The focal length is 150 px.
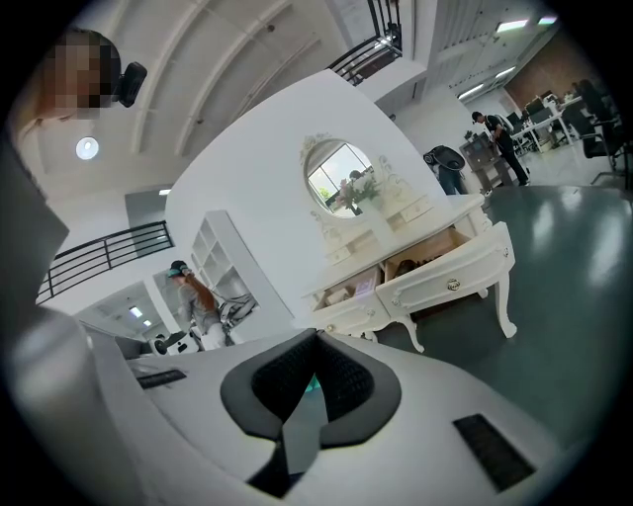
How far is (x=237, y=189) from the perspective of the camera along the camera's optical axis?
1.34 metres

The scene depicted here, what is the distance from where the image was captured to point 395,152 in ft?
2.43

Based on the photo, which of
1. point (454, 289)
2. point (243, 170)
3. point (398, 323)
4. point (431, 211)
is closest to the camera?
point (454, 289)

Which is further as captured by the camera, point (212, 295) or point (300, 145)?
point (212, 295)

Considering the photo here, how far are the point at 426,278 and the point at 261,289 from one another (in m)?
1.41

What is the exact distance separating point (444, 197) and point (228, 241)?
1.80 meters

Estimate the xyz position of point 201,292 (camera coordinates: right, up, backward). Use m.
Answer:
(-1.001, -0.345, -1.078)

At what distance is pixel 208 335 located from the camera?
3.306 feet

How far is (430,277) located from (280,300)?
144.9cm

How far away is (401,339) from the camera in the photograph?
920 millimetres

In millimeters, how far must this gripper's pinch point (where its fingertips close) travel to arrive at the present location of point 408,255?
614

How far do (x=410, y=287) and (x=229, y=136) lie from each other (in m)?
1.95

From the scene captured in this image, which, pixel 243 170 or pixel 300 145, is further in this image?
pixel 243 170

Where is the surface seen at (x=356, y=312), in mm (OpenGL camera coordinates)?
(125, -193, -446)

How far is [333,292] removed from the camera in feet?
2.41

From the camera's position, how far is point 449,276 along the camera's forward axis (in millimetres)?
292

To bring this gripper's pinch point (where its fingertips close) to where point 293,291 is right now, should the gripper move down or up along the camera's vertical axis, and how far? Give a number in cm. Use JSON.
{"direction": "down", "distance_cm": 32.2}

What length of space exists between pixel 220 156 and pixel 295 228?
128.4 centimetres

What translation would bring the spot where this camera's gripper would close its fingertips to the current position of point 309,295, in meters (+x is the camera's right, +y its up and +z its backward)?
(-0.036, -0.177, -0.675)

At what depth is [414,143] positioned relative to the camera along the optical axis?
8.119ft

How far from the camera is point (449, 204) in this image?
51.4cm

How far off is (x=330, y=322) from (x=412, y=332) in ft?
1.98

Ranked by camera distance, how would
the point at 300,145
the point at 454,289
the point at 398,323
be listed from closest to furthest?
the point at 454,289, the point at 300,145, the point at 398,323

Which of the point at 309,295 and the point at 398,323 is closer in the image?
the point at 309,295

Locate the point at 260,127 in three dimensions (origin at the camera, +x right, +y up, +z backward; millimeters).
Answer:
(-494, 1091, -1038)

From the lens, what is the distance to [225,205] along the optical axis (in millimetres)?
1474

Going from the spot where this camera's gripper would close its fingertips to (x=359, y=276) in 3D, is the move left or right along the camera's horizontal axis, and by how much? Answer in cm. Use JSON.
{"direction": "right", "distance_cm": 20.3}
